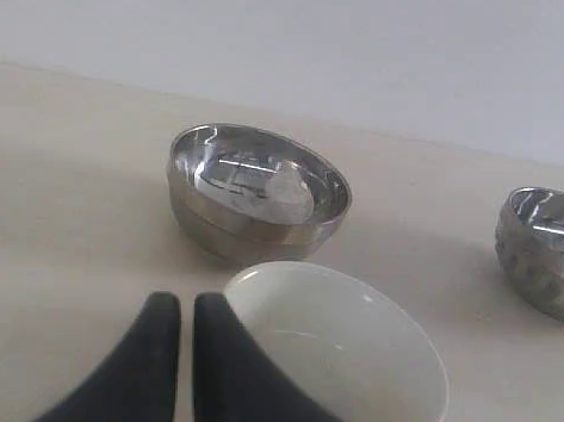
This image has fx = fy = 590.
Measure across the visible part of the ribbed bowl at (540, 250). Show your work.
True size ≈ 10.3 cm
Opposite edges: (537, 187), (537, 309)
Size in the image = 309 - 187 = 122 px
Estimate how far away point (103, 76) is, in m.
0.684
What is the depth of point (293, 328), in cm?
38.4
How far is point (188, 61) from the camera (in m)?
0.679
